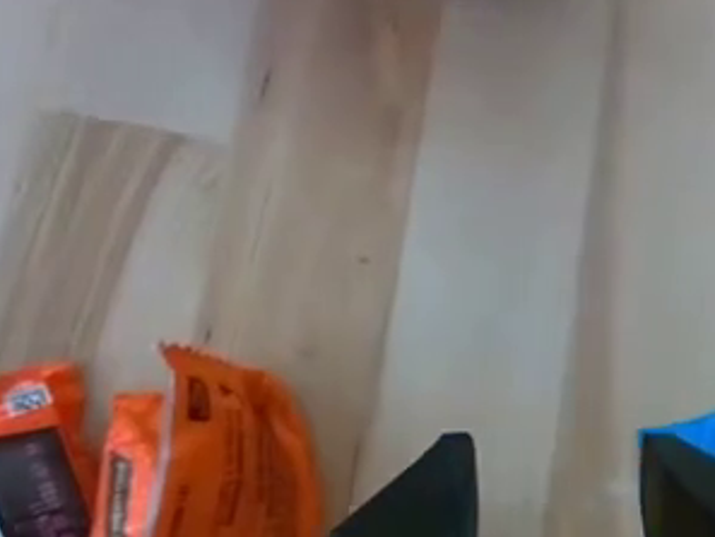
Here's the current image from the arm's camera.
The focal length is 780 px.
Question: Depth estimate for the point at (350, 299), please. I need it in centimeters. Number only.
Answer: 18.5

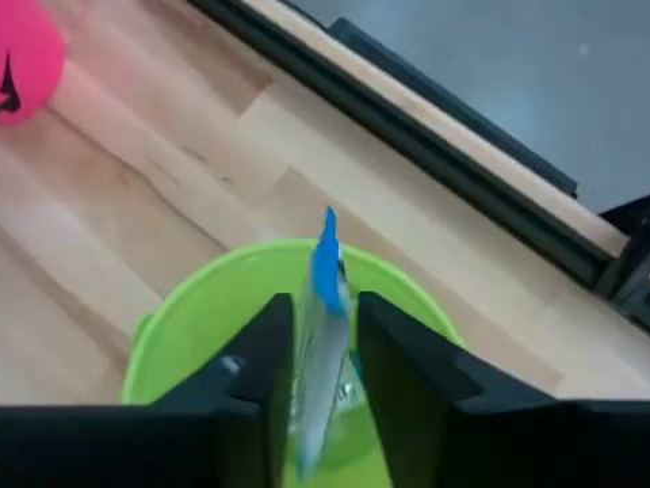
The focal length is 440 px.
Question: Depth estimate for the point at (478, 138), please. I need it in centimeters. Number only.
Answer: 30.6

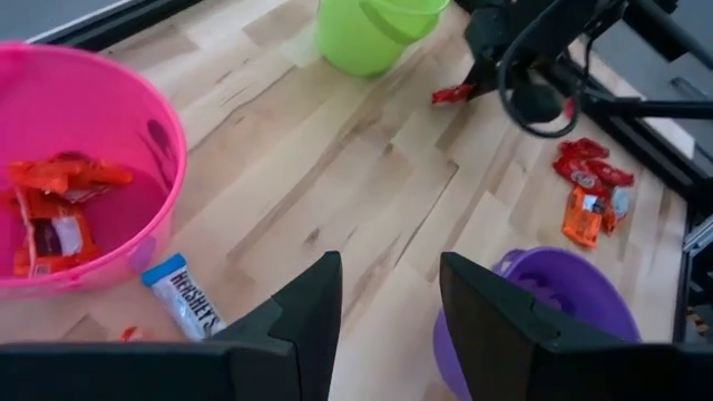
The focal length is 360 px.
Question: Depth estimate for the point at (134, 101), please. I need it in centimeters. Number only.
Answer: 24.4

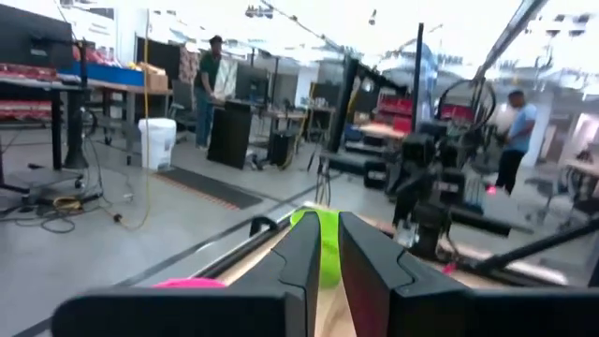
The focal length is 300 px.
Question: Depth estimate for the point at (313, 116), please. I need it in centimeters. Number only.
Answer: 556.1

